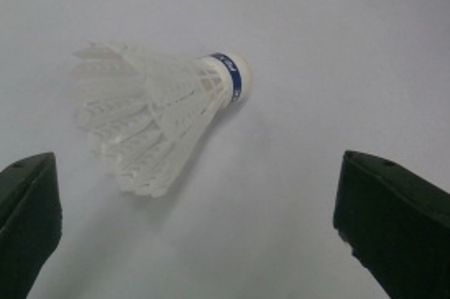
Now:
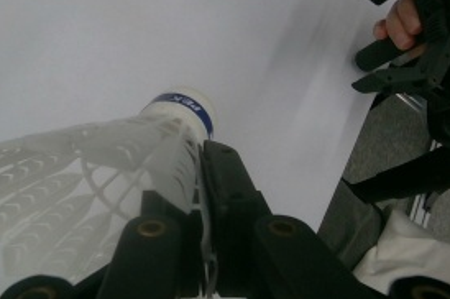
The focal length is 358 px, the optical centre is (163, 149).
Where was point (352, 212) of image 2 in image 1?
out of view
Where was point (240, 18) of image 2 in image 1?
[428, 26]
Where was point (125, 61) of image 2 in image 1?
[271, 66]
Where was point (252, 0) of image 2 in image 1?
[442, 4]
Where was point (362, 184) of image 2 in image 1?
out of view
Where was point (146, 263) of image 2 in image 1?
on the gripper
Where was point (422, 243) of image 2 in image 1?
out of view
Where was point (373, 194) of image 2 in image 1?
out of view
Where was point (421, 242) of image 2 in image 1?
out of view
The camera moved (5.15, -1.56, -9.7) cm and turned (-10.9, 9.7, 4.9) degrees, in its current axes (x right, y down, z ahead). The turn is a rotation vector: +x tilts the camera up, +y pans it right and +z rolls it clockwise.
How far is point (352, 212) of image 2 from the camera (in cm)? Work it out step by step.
In image 1: out of view, so can't triangulate
Depth by eye ≈ 45.2 cm
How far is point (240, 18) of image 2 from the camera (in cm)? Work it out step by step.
In image 1: (428, 26)
Lens distortion: small
Corrected for the turn = (428, 26) rotated by (10.9, -9.7, -4.9) degrees = (349, -59)
Disparity in x = 349 - 240 = 109 px
Pixels from centre = 349 - 163 = 186 px
Depth = (focal length · move right - pixels from centre · move ahead) / disparity = (358 · 5.15 - 186 · (-9.7)) / 109 = (1843.7 - (-1804.2)) / 109 = 3647.9 / 109 = 33.5 cm
